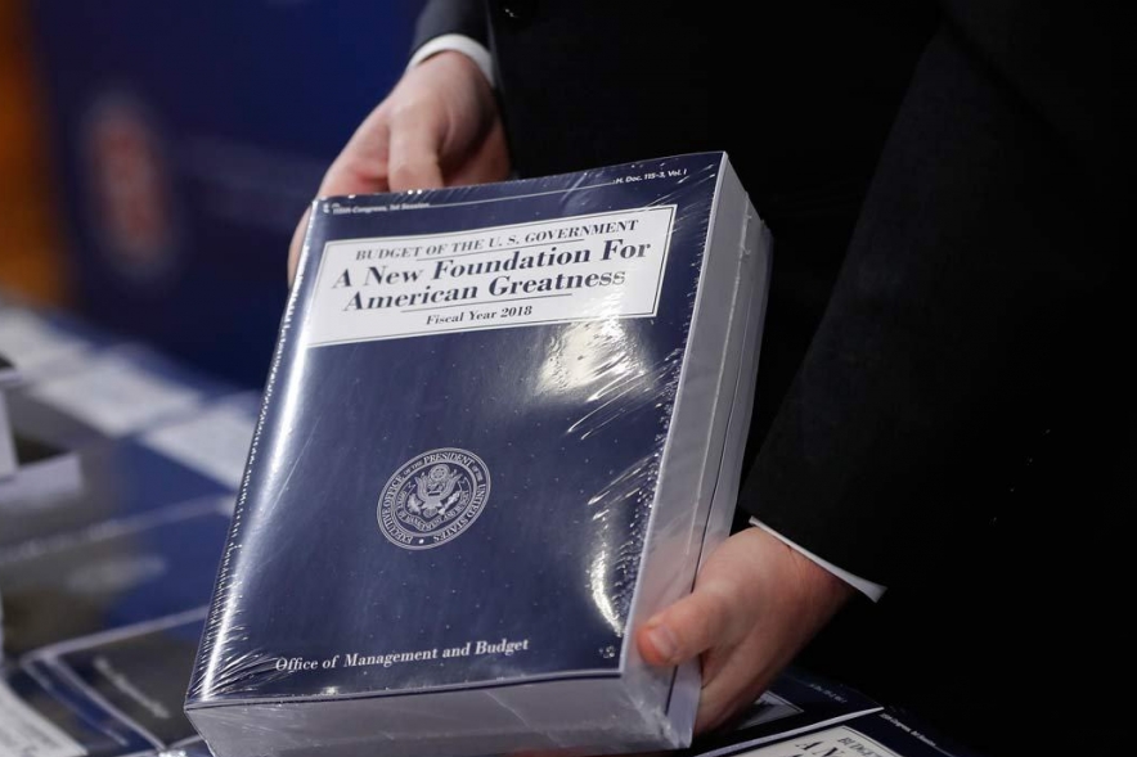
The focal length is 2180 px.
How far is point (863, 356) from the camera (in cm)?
108.3
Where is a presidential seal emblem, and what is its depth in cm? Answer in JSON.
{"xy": [434, 498], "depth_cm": 104.8}
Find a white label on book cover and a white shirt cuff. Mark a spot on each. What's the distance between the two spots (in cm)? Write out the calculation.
White label on book cover: at (491, 276), depth ≈ 110.9 cm
White shirt cuff: at (828, 567), depth ≈ 109.0 cm
Gap across the image ≈ 22.4 cm
Depth gap = 110.9 - 109.0 = 1.9 cm
Distance = √(gap across the image² + depth gap²) = √(22.4² + 1.9²) = 22.5 cm
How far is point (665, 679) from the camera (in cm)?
100.1
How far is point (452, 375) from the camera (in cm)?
108.1
